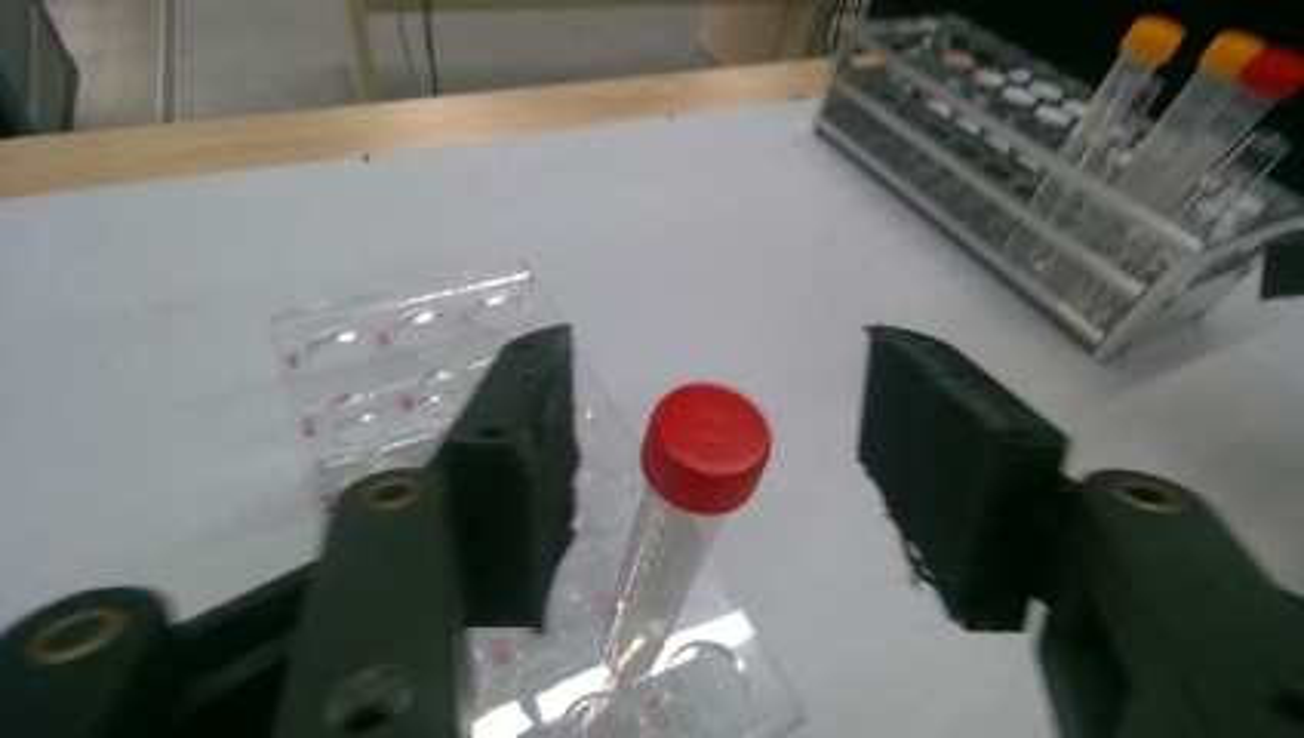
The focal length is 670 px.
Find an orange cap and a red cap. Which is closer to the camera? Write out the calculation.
Orange cap: pixel (1151, 41), depth ≈ 29.9 cm
Red cap: pixel (708, 432), depth ≈ 11.1 cm
Comparison: 11.1 < 29.9
Closer: red cap
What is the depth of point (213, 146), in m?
0.402
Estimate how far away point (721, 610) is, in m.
0.150
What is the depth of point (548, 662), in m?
0.137
